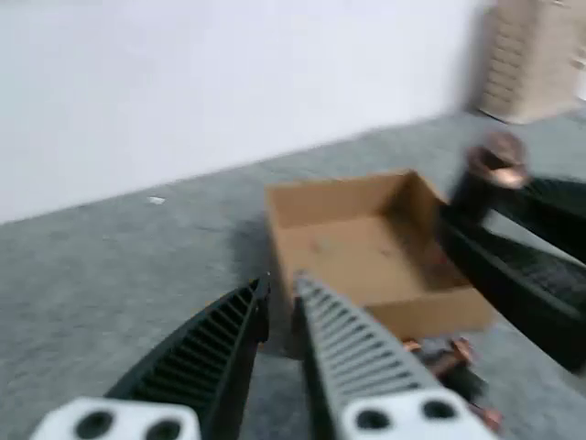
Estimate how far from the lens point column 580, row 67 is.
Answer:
~0.601 m
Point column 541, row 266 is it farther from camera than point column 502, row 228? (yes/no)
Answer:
no
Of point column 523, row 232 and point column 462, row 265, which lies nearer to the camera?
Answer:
point column 462, row 265
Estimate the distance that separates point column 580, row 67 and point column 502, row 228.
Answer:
~0.375 m
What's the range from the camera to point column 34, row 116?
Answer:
~0.398 m
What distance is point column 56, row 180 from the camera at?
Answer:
~0.438 m
